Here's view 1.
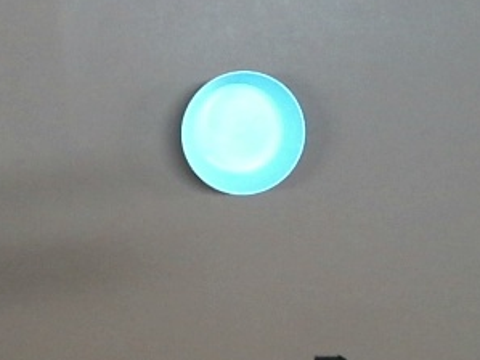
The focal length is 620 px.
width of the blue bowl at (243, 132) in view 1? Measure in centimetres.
12.4
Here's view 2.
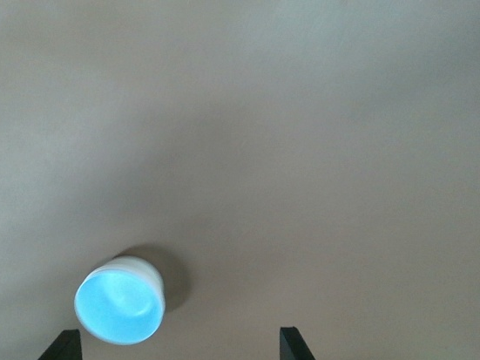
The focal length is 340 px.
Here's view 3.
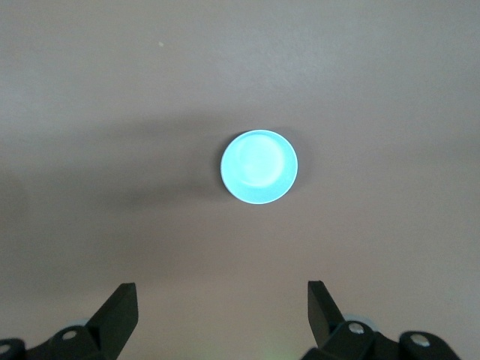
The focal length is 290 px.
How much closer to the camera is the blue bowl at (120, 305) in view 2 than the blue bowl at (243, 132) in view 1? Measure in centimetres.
15.5
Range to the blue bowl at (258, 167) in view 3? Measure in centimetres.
50.2
